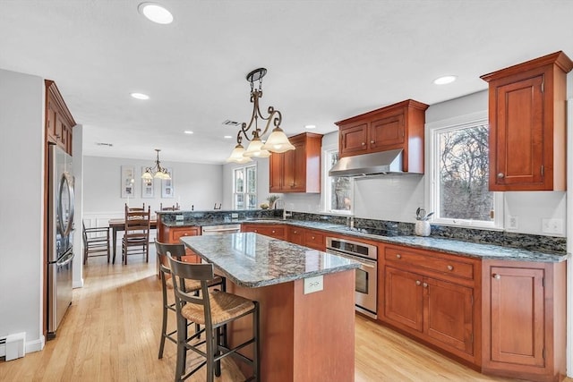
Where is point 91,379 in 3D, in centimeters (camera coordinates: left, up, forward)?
(138, -134, 209)

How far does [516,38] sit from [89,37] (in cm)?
258

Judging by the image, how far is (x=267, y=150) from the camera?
232 cm

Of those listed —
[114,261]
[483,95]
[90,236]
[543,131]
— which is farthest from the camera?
[90,236]

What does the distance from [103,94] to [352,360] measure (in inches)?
121

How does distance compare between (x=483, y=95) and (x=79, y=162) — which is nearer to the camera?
(x=483, y=95)

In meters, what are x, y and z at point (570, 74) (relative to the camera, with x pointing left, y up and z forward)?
(-2.08, 0.85, 2.16)

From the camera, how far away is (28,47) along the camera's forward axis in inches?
76.0

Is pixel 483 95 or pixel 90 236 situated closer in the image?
pixel 483 95

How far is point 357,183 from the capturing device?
157 inches

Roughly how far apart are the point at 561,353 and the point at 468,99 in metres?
2.16

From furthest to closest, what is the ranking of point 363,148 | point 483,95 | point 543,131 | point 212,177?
1. point 212,177
2. point 363,148
3. point 483,95
4. point 543,131

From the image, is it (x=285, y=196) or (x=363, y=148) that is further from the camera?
(x=285, y=196)

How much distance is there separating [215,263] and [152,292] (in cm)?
266

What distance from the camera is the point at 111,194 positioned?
768 cm

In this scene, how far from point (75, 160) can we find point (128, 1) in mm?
3334

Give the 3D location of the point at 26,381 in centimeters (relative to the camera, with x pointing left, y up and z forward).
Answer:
(182, -133, 206)

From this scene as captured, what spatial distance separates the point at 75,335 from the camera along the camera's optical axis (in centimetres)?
275

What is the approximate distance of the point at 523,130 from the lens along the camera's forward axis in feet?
7.17

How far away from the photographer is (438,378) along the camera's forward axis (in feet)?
7.00

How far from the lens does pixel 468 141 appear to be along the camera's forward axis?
9.50 feet

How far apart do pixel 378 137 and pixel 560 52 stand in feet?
5.40

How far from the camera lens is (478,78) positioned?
2385 mm
